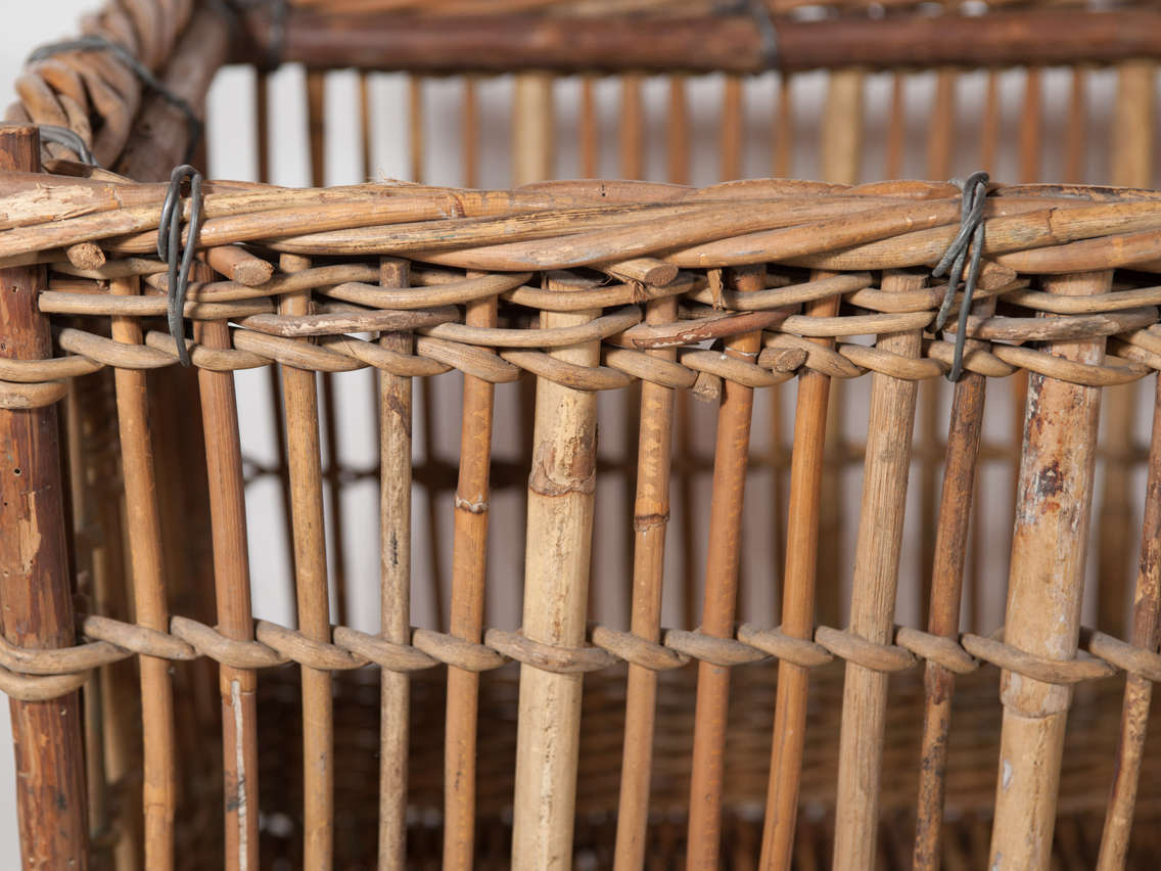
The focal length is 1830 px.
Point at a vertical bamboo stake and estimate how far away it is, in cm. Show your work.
Pixel: (395, 582)
Opposite edges: (395, 258), (395, 870)
Span in the image = 870 − 258 = 612 px
Actual span ≈ 18.7 cm
Depth = focal length × actual span ÷ span in the image = 1830 × 18.7 ÷ 612 = 55.9 cm
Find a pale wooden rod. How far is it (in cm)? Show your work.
Pixel: (310, 590)
Opposite edges: (288, 256), (320, 867)
Span in the image = √((320 − 288)² + (867 − 256)²) = 612 px
Actual span ≈ 18.8 cm
Depth = focal length × actual span ÷ span in the image = 1830 × 18.8 ÷ 612 = 56.2 cm
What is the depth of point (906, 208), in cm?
50.5
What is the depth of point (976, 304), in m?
0.526
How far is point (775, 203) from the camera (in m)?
0.508
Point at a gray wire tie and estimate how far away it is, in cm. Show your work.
Pixel: (957, 265)
Opposite edges: (949, 379), (975, 173)
Span in the image = √((975 − 949)² + (379 − 173)²) = 208 px
Actual span ≈ 5.7 cm
Depth = focal length × actual span ÷ span in the image = 1830 × 5.7 ÷ 208 = 50.1 cm
